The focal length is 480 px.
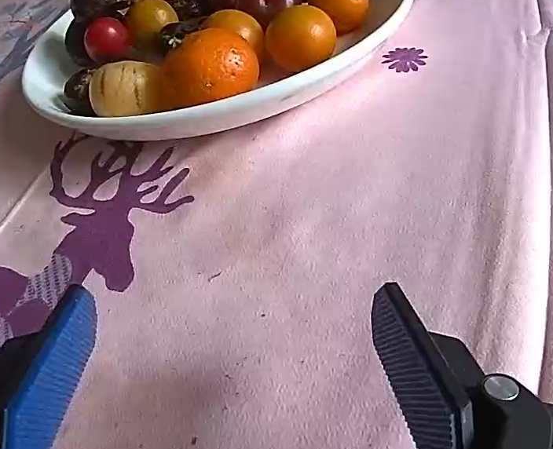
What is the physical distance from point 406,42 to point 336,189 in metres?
0.119

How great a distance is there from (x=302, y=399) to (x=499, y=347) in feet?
0.210

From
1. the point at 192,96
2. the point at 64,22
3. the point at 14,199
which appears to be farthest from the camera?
the point at 64,22

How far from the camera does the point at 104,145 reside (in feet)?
0.833

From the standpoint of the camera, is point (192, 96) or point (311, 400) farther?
point (192, 96)

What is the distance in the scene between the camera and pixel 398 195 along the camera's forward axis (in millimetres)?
192

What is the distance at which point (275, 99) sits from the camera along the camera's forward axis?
0.656 feet

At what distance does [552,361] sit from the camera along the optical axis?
13.1 cm

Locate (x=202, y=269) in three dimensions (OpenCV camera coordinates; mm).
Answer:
(-29, 18, 189)

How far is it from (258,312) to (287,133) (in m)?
0.095

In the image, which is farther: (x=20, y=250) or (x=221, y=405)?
(x=20, y=250)

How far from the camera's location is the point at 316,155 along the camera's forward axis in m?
0.218

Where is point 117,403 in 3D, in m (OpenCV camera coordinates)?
(-0.054, 0.065, 0.157)

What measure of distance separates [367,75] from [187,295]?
0.149 meters

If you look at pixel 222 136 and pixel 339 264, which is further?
pixel 222 136

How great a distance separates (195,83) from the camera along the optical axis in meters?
0.197

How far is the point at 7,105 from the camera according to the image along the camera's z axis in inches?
12.51

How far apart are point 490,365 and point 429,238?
0.056 m

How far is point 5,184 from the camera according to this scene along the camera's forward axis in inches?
9.98

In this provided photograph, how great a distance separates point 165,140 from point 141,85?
2.8cm

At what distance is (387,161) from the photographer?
0.205m

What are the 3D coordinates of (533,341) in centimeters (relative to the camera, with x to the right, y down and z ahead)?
(8.3, 3.9, 13.7)

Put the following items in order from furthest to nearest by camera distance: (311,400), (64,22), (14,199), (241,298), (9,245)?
(64,22) > (14,199) > (9,245) > (241,298) > (311,400)
